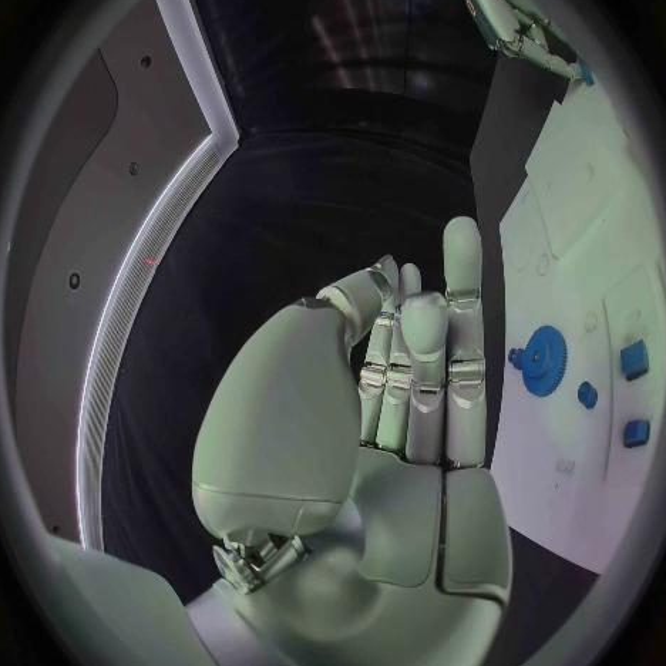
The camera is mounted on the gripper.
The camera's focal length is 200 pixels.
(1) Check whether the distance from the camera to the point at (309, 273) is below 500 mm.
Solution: Nope
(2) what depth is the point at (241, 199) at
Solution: 35.9 in
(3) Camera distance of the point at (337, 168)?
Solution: 32.3 in
